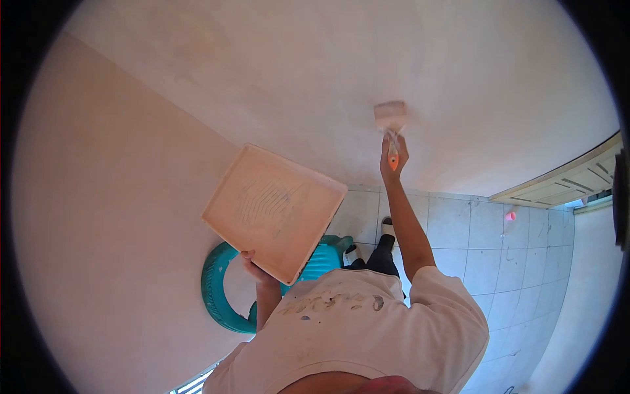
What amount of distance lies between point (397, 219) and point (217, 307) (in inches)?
34.60

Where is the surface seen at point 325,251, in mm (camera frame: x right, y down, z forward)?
(28, 277, 1069)

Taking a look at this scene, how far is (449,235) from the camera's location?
1259 millimetres

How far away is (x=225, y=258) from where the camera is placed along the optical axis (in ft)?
2.837

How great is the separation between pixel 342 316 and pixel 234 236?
377 mm

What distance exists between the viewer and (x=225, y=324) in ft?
2.560

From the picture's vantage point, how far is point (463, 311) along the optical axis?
20.9 centimetres

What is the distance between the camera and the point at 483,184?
3.473 ft

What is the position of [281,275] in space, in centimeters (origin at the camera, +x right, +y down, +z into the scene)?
(-10.3, 20.3, 50.7)

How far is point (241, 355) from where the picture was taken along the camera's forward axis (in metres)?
0.230

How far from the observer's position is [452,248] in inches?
48.54

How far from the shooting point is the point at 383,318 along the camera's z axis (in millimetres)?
246

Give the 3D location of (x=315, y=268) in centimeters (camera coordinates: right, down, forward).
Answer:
(-2.4, 36.5, 104.3)

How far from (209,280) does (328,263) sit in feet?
2.031

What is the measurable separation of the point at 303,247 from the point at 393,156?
1.113ft

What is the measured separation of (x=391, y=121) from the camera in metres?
0.532

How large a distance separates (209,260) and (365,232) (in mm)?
1074
